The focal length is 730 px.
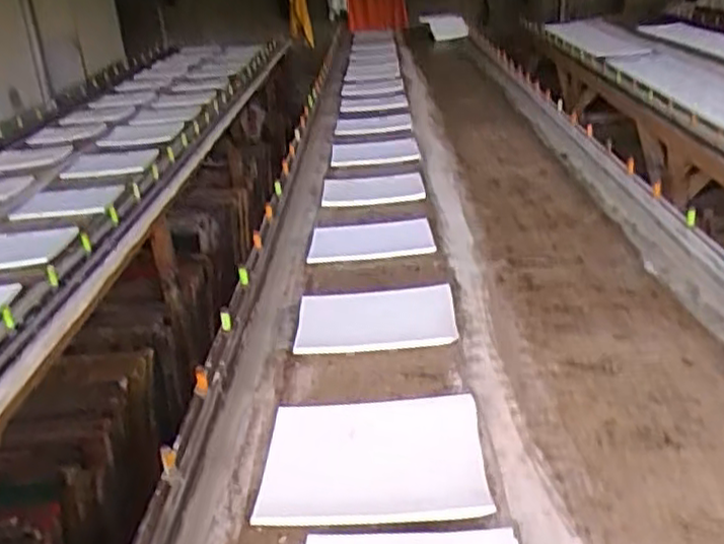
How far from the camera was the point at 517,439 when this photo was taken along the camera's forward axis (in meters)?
0.945

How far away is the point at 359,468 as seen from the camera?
2.919ft

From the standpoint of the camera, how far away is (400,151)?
6.371 feet

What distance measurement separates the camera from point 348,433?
0.940 meters

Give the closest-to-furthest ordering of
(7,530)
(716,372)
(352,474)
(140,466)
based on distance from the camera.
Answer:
(352,474)
(716,372)
(7,530)
(140,466)

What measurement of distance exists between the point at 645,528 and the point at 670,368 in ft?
1.002

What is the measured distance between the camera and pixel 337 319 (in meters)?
1.220

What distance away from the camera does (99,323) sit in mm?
2007

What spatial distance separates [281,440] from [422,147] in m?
1.227

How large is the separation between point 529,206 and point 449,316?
466mm

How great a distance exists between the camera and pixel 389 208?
1606 mm

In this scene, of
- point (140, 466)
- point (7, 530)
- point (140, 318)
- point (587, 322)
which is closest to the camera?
point (587, 322)

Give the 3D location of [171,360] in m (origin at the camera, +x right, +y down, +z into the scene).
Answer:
(-0.520, 0.243, 2.001)

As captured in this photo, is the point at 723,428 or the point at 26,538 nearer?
the point at 723,428

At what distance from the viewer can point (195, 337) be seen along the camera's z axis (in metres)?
2.063

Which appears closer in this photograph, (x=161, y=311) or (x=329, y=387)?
(x=329, y=387)

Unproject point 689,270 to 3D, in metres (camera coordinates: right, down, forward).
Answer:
(0.593, -0.003, 1.327)

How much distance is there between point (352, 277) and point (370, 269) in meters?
0.044

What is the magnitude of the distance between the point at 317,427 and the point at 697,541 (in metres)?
0.463

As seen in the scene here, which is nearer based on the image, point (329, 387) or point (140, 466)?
point (329, 387)

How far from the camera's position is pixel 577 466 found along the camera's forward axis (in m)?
0.891

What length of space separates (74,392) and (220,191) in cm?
120.6

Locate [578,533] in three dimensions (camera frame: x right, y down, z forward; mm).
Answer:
(231, 278, 780)
